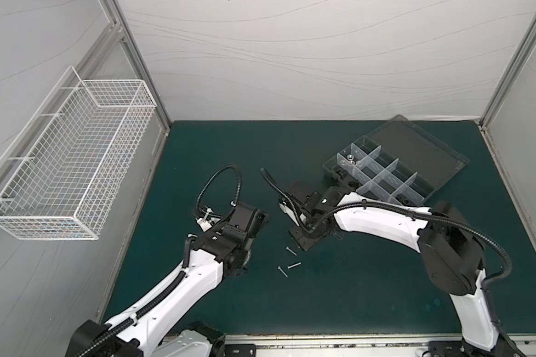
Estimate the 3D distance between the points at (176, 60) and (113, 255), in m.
0.606
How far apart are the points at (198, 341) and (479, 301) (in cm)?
50.7
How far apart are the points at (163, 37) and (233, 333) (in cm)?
84.5
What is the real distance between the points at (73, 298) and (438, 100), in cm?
122.8
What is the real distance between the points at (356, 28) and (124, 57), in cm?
70.8
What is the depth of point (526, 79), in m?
1.061
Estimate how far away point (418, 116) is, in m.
1.238
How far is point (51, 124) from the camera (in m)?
0.686
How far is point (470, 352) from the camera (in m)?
0.679
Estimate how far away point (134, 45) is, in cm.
101.5
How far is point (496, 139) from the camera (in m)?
1.248
